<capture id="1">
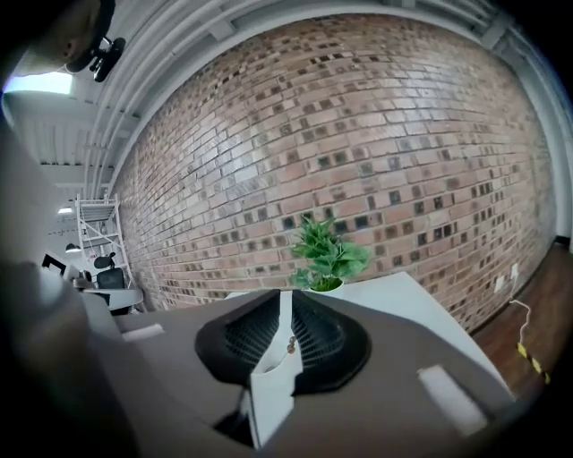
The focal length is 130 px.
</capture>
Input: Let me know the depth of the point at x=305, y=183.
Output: 48.6 cm
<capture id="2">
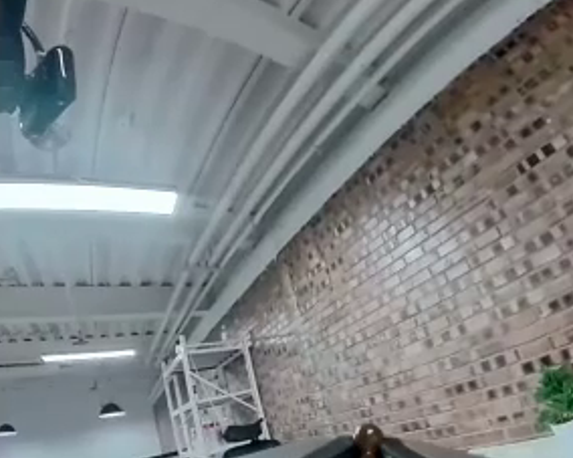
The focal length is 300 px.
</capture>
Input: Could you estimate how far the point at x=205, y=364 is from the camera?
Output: 326.9 cm
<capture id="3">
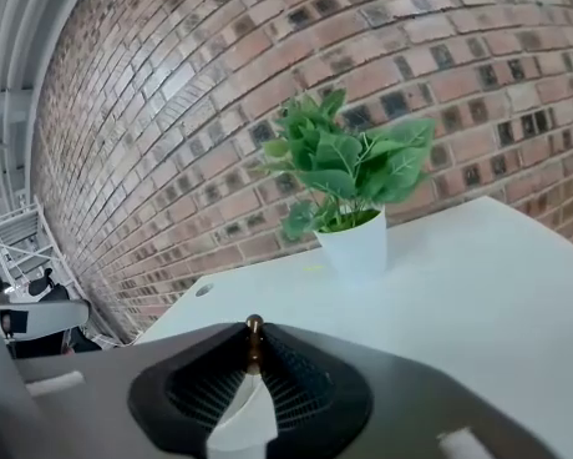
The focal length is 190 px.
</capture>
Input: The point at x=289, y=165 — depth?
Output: 26.1 cm
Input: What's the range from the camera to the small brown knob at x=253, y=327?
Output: 10.5 cm
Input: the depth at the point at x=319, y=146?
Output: 19.2 cm
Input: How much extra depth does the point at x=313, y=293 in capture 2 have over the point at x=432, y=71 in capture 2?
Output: 60.6 cm
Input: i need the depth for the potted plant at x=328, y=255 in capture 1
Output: 34.1 cm
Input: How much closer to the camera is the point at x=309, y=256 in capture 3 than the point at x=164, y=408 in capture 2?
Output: 345.5 cm
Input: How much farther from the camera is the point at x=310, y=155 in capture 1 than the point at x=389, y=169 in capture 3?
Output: 24.3 cm
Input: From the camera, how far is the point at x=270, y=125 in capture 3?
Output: 36.7 cm
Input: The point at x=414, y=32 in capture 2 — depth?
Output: 126.2 cm
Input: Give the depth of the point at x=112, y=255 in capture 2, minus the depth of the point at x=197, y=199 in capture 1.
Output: 246.7 cm
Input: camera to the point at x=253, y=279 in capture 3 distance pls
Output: 43.0 cm
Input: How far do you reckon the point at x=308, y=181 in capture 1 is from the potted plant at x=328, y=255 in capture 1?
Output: 28.1 cm
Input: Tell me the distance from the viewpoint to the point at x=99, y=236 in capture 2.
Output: 260.3 cm
